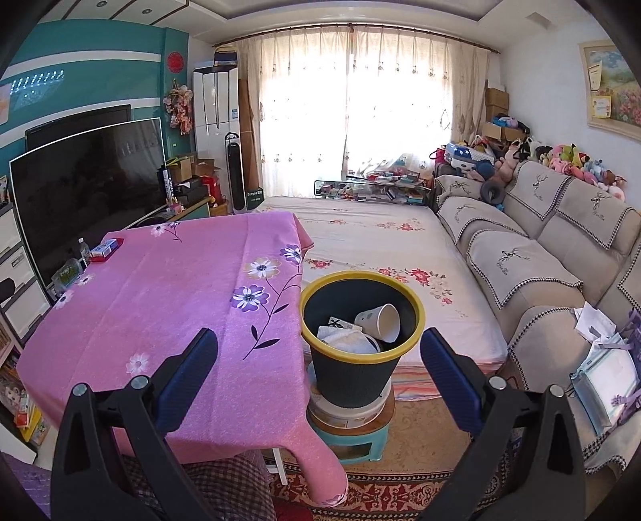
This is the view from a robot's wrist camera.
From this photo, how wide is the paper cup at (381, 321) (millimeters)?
The estimated width of the paper cup at (381, 321) is 80 mm.

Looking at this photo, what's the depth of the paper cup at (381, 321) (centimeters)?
The paper cup at (381, 321) appears at a camera distance of 46.8 cm.

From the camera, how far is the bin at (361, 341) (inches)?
The bin at (361, 341) sits 18.3 in from the camera.

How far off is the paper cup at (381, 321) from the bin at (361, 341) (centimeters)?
A straight line from the bin at (361, 341) to the paper cup at (381, 321) would be 5.6 cm long.

